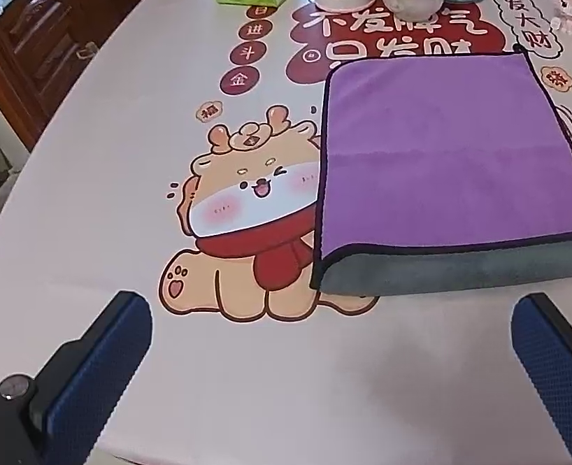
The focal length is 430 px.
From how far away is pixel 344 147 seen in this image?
1.489 feet

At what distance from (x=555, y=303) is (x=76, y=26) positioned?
74.81 inches

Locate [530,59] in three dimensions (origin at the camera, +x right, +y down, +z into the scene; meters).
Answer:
(0.341, -0.235, 0.496)

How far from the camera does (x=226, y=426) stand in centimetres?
32.2

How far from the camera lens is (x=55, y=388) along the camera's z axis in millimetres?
74

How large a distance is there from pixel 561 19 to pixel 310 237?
540mm

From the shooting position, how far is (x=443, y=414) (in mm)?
297

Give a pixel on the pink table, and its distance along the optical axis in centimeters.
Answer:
[365,373], 32.8 centimeters

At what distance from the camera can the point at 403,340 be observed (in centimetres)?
33.7

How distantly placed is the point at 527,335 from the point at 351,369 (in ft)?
0.81

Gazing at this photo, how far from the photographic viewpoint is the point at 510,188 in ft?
1.28

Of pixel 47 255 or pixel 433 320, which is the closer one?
pixel 433 320

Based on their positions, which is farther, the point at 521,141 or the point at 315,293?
the point at 521,141

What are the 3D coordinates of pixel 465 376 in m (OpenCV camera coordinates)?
(0.139, 0.119, 0.309)

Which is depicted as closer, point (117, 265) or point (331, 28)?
point (117, 265)

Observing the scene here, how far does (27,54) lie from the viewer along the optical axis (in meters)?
1.28

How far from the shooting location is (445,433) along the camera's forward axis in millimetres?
289

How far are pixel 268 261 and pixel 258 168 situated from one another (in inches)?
4.60

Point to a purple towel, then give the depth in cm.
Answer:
(452, 152), 42.7 cm
